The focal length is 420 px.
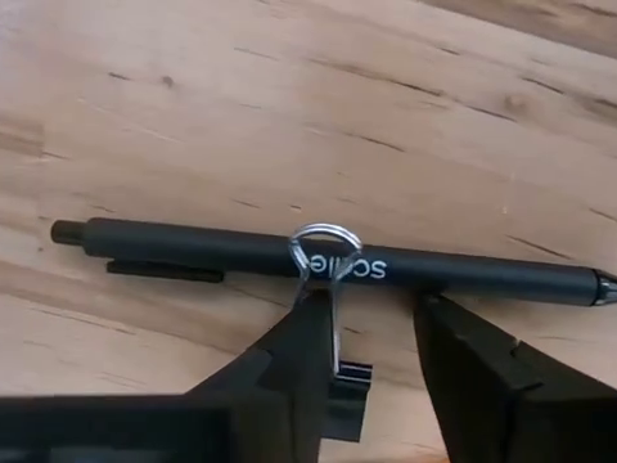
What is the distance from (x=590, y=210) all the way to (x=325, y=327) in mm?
69

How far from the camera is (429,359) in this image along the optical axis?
0.091 meters

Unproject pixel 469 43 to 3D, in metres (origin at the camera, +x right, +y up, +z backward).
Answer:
(0.035, 0.041, -0.087)

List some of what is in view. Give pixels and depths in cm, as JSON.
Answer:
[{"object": "black pen", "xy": [345, 263], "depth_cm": 9.9}, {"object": "small binder clip", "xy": [352, 385], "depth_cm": 10.2}]

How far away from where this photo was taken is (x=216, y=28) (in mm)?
92

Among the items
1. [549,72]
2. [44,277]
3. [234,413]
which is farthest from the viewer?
[44,277]

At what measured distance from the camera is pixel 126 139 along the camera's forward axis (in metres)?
0.101

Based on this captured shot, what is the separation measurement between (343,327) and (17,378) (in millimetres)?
95

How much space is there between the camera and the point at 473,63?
8.8cm

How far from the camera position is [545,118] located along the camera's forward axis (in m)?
0.090

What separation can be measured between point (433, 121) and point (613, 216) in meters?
0.050

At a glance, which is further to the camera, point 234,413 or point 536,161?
point 536,161

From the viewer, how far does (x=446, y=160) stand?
0.095 metres

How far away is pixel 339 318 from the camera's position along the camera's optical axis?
0.358 feet

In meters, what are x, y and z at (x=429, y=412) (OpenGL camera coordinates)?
(0.034, -0.051, -0.115)

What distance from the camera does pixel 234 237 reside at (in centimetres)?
10.3

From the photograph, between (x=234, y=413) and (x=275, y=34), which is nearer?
(x=234, y=413)
